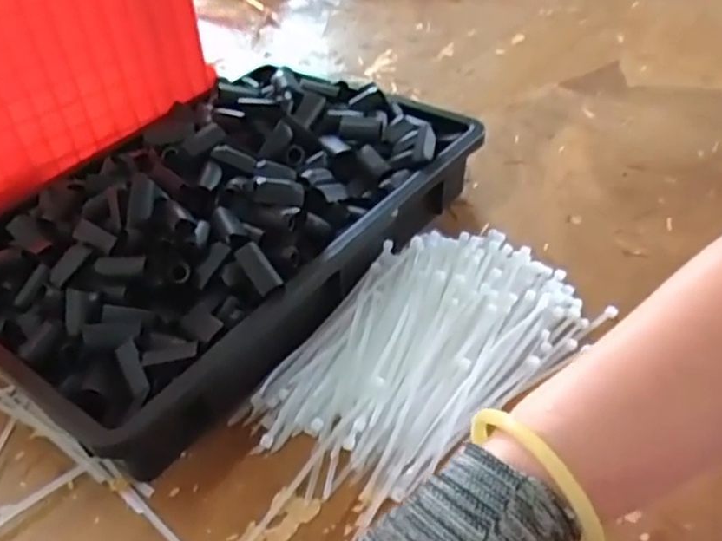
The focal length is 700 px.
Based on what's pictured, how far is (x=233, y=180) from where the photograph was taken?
1.536 ft

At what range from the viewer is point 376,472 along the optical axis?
389 millimetres

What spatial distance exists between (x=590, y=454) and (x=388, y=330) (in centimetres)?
19.6

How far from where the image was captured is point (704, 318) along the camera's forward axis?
28.7 centimetres

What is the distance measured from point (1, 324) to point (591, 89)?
570 mm

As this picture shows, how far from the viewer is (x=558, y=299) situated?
47.2cm

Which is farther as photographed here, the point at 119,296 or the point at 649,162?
the point at 649,162

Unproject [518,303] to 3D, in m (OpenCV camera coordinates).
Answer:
(0.104, 0.022, 0.466)

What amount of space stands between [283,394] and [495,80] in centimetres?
44.0

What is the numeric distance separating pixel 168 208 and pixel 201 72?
21.8 centimetres

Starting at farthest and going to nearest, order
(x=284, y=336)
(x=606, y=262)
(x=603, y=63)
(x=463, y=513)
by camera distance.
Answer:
(x=603, y=63)
(x=606, y=262)
(x=284, y=336)
(x=463, y=513)

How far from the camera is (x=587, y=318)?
0.467 metres

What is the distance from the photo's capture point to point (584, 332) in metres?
0.461

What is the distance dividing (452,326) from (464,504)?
20.0 cm

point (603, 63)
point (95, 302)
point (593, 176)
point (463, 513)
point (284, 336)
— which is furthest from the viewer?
point (603, 63)

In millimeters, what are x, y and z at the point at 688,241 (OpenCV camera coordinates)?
(244, -22, 528)

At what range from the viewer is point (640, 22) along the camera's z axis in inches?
32.82

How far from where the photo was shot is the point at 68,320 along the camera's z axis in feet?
1.309

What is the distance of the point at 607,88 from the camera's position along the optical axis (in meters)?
0.700

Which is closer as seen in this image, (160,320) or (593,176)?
(160,320)

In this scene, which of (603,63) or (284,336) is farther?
(603,63)

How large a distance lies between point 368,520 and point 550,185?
13.10 inches

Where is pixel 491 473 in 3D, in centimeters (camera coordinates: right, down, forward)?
(4.8, 7.5, 25.7)
